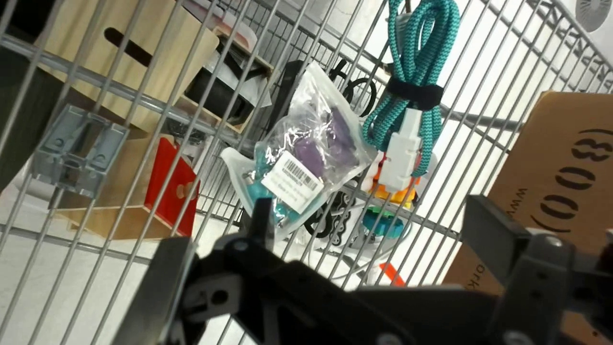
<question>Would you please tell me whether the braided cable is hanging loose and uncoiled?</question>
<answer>No, it's bundled up.</answer>
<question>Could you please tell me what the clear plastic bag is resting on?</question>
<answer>The clear plastic bag is resting on a metal wire rack.</answer>
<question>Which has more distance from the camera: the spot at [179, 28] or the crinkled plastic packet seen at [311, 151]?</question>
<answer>spot at [179, 28]</answer>
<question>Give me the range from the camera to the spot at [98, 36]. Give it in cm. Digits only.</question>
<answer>39.8</answer>
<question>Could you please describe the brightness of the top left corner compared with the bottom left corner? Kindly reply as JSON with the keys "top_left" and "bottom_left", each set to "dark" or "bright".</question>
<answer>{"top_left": "dark", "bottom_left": "bright"}</answer>
